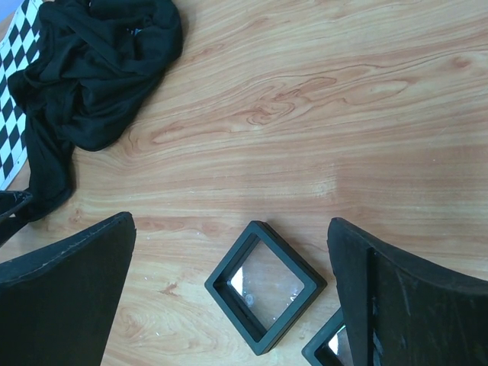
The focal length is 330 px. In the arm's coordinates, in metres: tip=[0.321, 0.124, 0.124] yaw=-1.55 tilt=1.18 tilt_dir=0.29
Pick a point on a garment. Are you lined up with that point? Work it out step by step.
Garment: at (110, 43)
Spot straight below the gripper: (320, 232)
Gap right in the image ≈ -0.202 m
Gap up in the image ≈ 0.206 m
Image right, in the arm's axes = (cos(yaw), sin(yaw)) = (cos(-1.55), sin(-1.55)) = (0.021, -1.000)
Image up, in the arm's axes = (-sin(yaw), cos(yaw)) = (1.000, 0.021)
Move = gap right · image right + gap up · image up = -0.202 · (0.021, -1.000) + 0.206 · (1.000, 0.021) = (0.202, 0.206) m
Goal = tip + move = (0.321, 0.124) + (0.202, 0.206) = (0.523, 0.330) m
Distance to move = √(0.202² + 0.206²) = 0.289 m
Lined up (within 0.02 m)? 0.289 ≥ 0.02, so no
